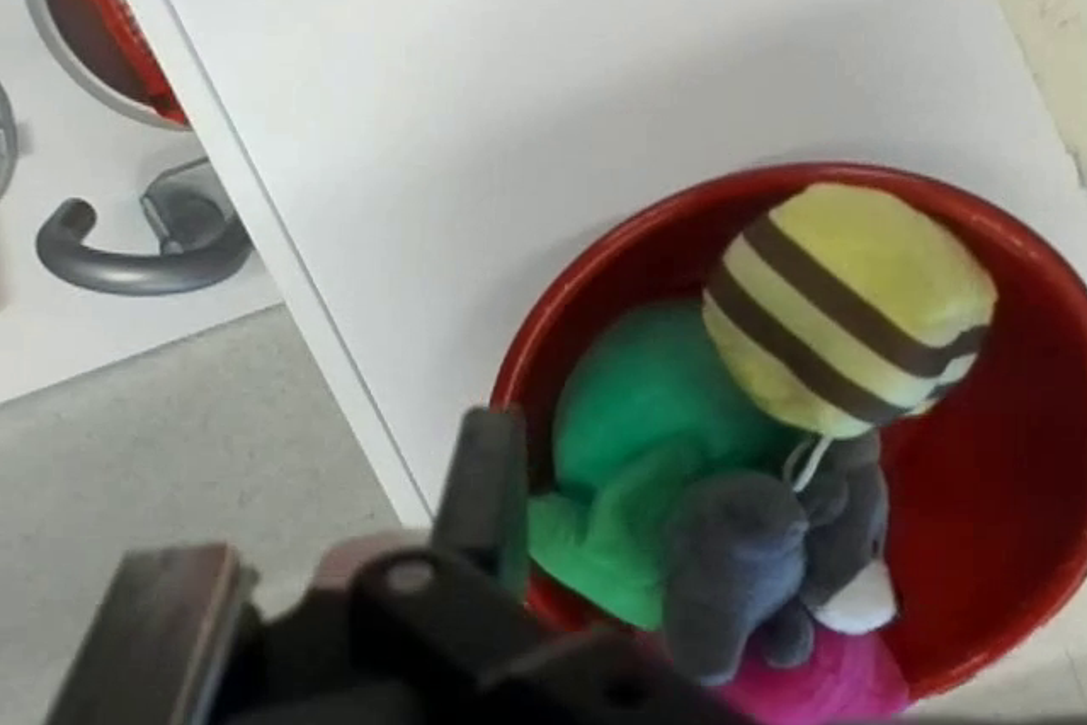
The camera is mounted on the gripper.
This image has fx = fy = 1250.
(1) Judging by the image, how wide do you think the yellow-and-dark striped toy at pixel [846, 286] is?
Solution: roughly 5.2 centimeters
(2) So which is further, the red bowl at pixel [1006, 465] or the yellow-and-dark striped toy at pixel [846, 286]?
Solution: the red bowl
